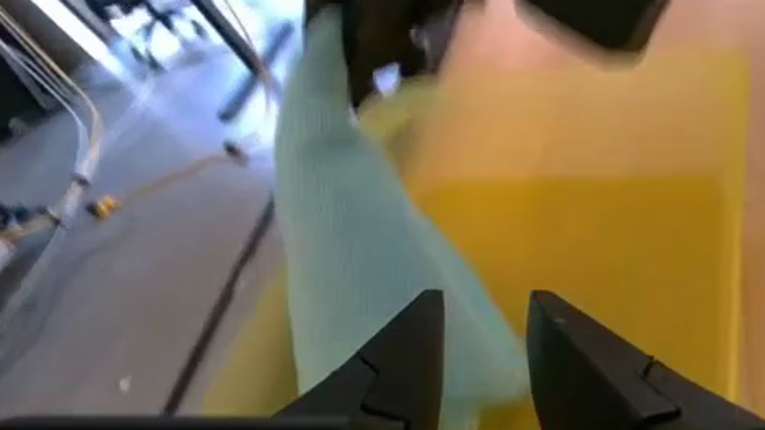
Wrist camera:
1. Compute the depth of the bin seen at [617, 251] in camera coordinates. Reply in plain English.
The distance between the camera and the bin seen at [617, 251] comes out to 248 millimeters.
2. What's the forward offset of the hanging towel seen at [357, 235] from the fingertips along the tool axis? Reply in plain English.
Looking down the gripper's axis, the fingertips are behind the hanging towel seen at [357, 235] by 78 millimeters.
3. Determine if the hanging towel seen at [357, 235] is positioned left of the end effector. Reply YES or NO.
YES
